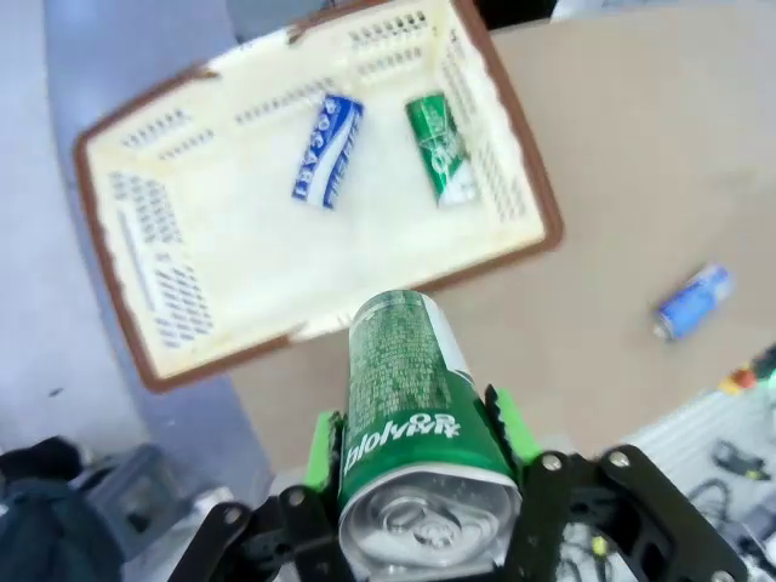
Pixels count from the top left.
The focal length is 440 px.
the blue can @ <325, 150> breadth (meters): 0.047
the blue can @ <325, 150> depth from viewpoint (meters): 0.468
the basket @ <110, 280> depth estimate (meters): 0.335
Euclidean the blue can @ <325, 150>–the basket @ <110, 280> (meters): 0.266
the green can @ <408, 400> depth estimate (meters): 0.125
